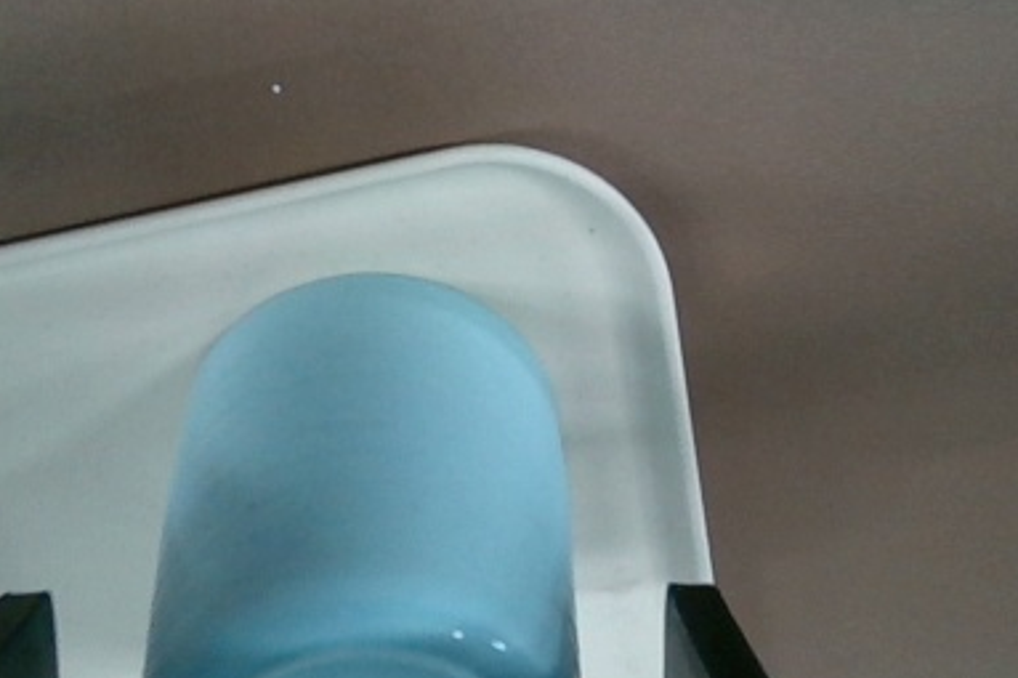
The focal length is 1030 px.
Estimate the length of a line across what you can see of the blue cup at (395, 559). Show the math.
Real size ≈ 5.8 cm
Edges: (160, 559), (570, 559)
Size in the image = 570 - 160 = 410 px
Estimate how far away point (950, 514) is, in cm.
21.9
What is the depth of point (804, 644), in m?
0.226
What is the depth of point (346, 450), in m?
0.144
